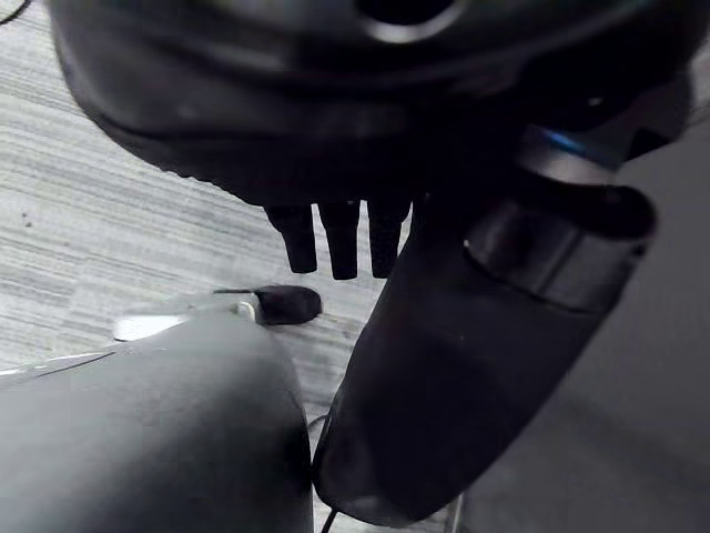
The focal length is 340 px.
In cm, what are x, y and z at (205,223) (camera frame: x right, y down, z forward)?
(-29.8, -9.9, 59.9)

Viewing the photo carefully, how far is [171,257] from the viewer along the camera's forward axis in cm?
58.6

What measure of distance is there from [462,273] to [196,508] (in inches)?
2.97

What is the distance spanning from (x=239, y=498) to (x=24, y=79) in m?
0.835

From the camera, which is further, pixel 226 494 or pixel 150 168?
pixel 150 168

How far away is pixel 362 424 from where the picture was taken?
0.232ft

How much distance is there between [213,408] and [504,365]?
85 millimetres

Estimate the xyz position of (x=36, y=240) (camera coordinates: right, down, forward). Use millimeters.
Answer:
(-556, -64, 548)

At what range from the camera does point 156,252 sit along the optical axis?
58.2 centimetres

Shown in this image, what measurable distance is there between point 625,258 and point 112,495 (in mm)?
93

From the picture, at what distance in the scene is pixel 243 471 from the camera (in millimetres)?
90

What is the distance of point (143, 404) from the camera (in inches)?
3.42

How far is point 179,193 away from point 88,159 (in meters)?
0.155

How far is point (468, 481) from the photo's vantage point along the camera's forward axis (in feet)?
0.230

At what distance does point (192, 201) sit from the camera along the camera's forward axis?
0.597 meters

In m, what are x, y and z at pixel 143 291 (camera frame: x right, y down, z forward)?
(-0.392, 0.021, 0.574)

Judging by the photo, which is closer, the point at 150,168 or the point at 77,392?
the point at 77,392

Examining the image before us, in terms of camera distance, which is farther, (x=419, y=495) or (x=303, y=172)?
(x=419, y=495)

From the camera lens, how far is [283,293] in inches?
23.50

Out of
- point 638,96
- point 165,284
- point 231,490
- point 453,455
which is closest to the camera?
point 638,96

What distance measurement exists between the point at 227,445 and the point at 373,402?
4.9 centimetres

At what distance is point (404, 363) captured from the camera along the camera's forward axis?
0.203 ft

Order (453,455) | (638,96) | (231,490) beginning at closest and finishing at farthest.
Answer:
(638,96) < (453,455) < (231,490)
